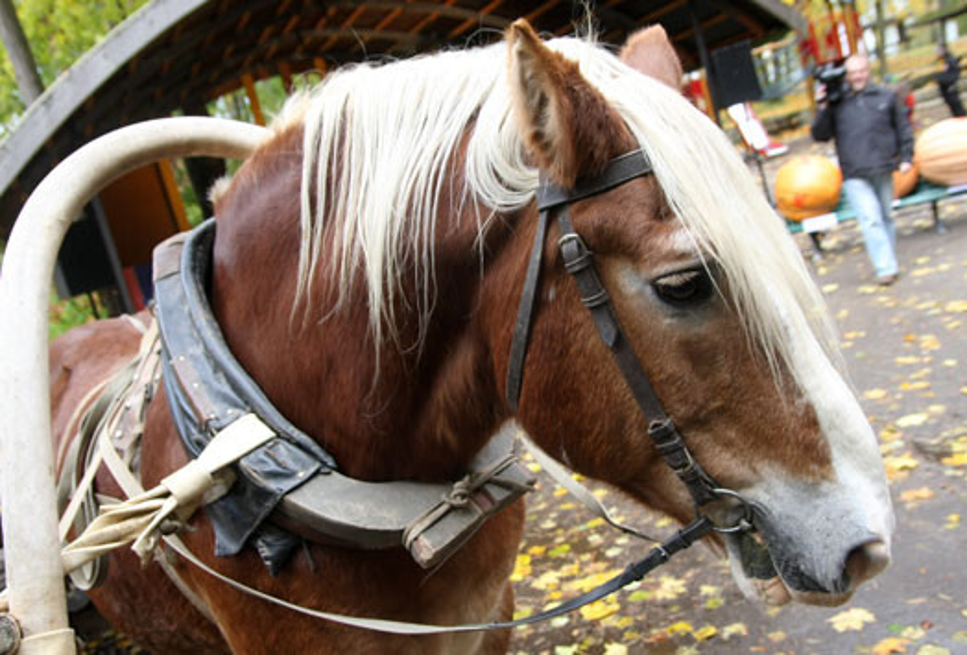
<question>How far off is the leather bridle from whoever took this picture? [m] Digits only.</question>
<answer>1.17</answer>
<question>distance from the leather bridle at column 606, row 320 to the harness collar at column 296, row 456? [m] Digits only.</question>
<answer>0.49</answer>
